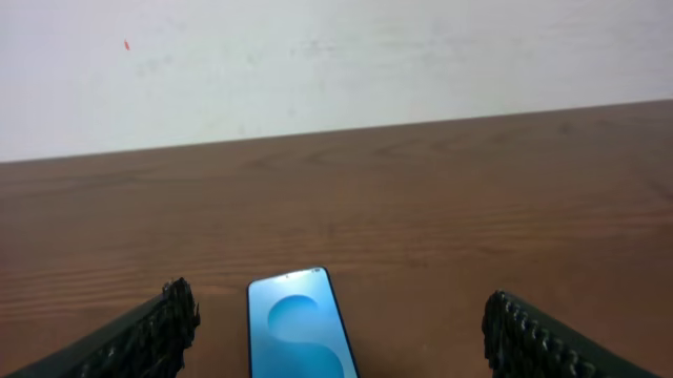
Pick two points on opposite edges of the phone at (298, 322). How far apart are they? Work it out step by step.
Physical size ≈ 7.5 cm
Edge pixels: (248, 324), (341, 322)
Size in the image = √((341 − 248)² + (324 − 322)²) = 93 px
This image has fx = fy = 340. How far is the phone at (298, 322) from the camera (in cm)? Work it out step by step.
Depth = focal length × physical size / size in the image = 340 × 7.5 / 93 = 27.4 cm
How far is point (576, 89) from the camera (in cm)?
66.3
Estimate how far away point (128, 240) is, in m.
0.377
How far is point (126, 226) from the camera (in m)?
0.399
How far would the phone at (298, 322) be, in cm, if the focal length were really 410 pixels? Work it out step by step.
Depth = focal length × physical size / size in the image = 410 × 7.5 / 93 = 33.1 cm
